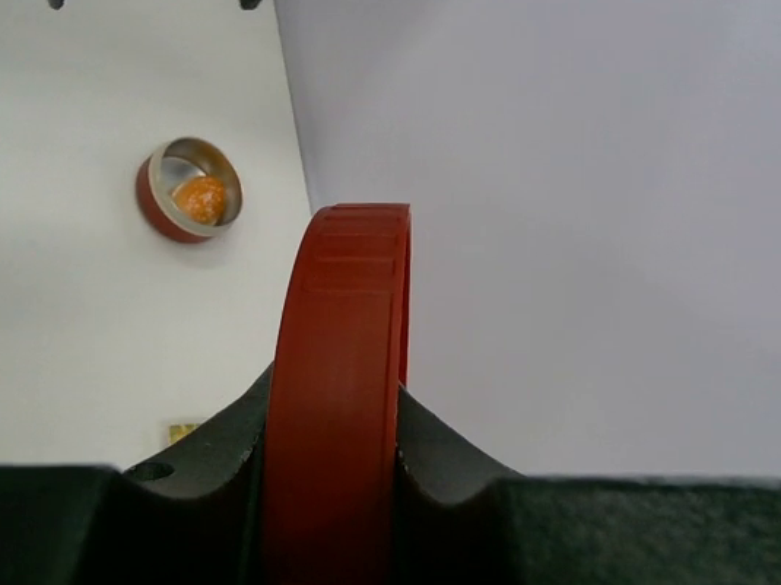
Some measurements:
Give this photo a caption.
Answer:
A red-fingered gripper near a round container with an orange item inside.
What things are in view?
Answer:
A round reddish container holding an orange item, a partly hidden yellowish object, a red and black gripper, and two small dark shapes at the top edge.
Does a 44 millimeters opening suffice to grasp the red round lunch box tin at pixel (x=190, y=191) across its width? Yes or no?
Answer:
No.
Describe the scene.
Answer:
A gripper with a red, curved finger reaches over a pale surface. A round reddish container with an orange item inside sits to the left, and a small yellowish object is partly hidden lower down. A plain greyish-lilac area fills the right side.
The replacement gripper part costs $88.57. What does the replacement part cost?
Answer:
The replacement gripper part costs $88.57.
